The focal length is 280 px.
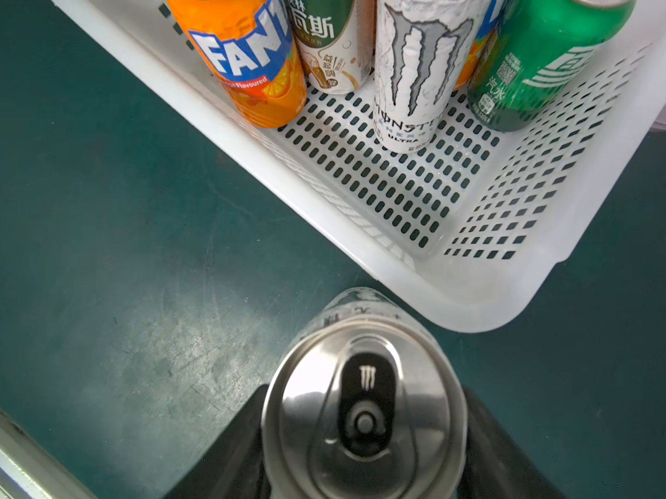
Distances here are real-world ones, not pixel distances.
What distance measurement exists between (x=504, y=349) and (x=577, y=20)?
21.4 cm

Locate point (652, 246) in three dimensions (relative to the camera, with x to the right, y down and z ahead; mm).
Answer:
(285, -2, 226)

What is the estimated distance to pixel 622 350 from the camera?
0.708ft

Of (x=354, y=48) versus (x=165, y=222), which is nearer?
(x=354, y=48)

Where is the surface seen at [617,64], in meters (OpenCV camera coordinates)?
(0.194, -0.118, 0.172)

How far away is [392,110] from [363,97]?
0.08 metres

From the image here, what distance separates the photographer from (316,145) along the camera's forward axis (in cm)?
26.0

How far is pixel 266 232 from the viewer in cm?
25.9

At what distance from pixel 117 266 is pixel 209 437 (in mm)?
160

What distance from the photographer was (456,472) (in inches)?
2.35

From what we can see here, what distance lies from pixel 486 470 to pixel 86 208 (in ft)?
1.14

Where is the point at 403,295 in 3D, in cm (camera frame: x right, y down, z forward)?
(3.5, 2.1, 13.6)

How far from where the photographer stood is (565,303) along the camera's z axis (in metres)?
0.23

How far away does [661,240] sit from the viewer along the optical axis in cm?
22.5

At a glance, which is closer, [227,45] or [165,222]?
[227,45]

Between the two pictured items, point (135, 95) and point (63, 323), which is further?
point (135, 95)

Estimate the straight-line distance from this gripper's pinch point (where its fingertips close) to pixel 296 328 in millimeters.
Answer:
153

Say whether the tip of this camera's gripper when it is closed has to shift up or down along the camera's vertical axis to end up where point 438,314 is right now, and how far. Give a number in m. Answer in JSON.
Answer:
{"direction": "up", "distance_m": 0.019}

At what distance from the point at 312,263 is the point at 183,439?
6.55 inches

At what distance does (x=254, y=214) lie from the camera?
26.3 centimetres

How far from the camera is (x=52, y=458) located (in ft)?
0.80

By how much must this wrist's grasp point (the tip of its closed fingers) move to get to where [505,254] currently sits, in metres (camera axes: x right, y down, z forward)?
(0.090, -0.046, 0.056)

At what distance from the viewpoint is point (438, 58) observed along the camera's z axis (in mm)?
151

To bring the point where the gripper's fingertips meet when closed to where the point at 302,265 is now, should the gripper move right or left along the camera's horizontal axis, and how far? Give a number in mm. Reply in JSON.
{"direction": "left", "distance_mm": 34}

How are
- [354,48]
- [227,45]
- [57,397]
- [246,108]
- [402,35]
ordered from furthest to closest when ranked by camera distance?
[57,397]
[246,108]
[354,48]
[227,45]
[402,35]

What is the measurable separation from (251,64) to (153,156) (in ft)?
0.50

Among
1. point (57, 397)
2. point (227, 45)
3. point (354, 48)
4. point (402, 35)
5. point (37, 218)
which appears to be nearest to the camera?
point (402, 35)
